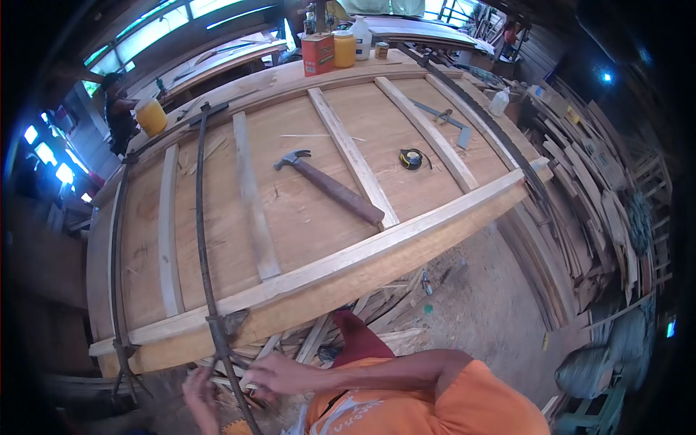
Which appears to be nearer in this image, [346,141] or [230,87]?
[346,141]

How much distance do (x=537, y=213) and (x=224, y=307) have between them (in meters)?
2.26

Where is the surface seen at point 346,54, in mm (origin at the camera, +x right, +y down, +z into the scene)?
(-9, -997, 965)

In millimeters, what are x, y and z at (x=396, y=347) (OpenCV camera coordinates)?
(339, 807, 1377)

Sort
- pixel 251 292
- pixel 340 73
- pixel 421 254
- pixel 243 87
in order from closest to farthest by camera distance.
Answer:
pixel 251 292, pixel 421 254, pixel 340 73, pixel 243 87

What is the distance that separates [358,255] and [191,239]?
0.45 m

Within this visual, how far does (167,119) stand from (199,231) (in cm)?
108.0

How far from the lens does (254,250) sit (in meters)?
0.47

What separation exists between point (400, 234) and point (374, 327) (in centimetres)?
116.4

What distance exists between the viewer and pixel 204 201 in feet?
1.81

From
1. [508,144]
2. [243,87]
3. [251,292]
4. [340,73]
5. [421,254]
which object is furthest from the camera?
[243,87]

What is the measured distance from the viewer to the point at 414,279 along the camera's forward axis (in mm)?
1590

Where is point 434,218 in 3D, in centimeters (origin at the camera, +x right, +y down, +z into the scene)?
(21.0, -3.2, 51.6)

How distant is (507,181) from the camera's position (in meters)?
0.60

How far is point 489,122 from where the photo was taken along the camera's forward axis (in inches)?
27.19

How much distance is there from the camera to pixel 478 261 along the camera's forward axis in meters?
1.66

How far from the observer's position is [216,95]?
936mm

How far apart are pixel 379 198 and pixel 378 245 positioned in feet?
0.40

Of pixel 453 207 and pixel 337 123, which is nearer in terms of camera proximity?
pixel 453 207

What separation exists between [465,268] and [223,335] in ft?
5.79

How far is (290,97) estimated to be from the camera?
71.8 centimetres

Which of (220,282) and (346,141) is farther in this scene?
(346,141)

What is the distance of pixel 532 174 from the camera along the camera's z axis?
59.4 cm
